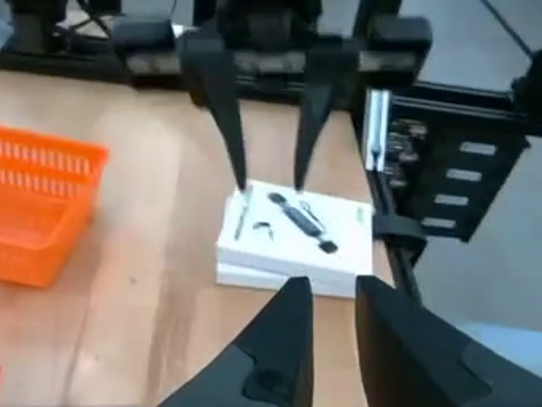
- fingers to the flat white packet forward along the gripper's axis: 258 mm
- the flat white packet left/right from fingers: 2 mm left
